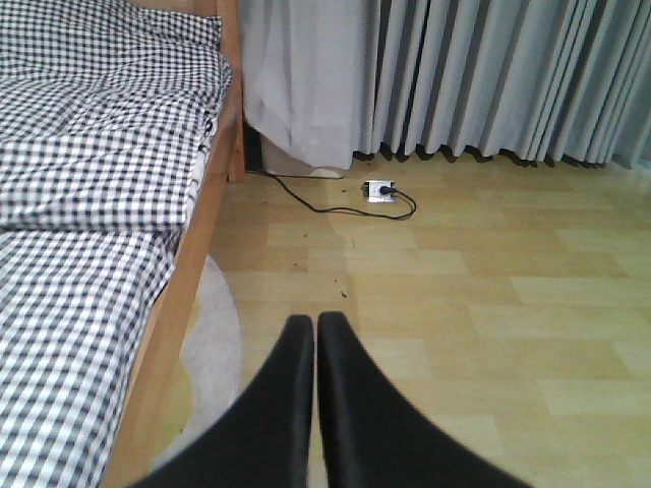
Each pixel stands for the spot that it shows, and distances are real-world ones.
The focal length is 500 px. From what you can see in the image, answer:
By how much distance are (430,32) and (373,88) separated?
0.284 metres

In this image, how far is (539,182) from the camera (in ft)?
6.745

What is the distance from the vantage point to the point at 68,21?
138.9 cm

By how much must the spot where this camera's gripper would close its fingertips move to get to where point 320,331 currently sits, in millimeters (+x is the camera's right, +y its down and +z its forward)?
(1, -6, -11)

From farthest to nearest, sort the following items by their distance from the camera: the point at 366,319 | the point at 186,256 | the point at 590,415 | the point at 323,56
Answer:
1. the point at 323,56
2. the point at 366,319
3. the point at 590,415
4. the point at 186,256

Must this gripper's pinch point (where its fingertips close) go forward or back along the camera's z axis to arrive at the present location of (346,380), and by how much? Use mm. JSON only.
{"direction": "back", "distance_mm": 34}

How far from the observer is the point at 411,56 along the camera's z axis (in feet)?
6.217

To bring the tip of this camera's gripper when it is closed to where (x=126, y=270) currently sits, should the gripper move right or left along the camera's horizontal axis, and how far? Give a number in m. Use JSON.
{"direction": "left", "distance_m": 0.290}

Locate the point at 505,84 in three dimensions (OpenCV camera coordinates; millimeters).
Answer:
(737, -534, 1968)

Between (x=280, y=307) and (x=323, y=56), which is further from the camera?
(x=323, y=56)

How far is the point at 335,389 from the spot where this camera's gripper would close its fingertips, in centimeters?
3.6

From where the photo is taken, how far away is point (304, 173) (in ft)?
6.585

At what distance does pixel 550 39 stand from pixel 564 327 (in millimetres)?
1096

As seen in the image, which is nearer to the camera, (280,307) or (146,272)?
(146,272)

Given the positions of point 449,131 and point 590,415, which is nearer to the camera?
point 590,415

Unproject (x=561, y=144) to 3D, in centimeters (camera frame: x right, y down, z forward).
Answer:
(101.4, -31.8, 208.6)

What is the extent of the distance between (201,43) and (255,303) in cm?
83.2

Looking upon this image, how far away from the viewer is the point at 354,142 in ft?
6.712

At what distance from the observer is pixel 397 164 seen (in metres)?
2.142

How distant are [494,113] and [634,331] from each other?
0.995 metres

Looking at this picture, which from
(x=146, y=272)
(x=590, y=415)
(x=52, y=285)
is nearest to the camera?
(x=52, y=285)

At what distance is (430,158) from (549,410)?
4.091 feet

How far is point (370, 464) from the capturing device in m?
0.062

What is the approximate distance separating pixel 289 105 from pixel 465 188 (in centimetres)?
77.0

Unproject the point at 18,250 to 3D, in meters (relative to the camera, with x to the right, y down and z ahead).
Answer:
(-0.464, 0.045, 0.795)

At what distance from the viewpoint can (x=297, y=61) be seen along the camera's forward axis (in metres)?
1.730

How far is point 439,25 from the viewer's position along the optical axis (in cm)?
183.9
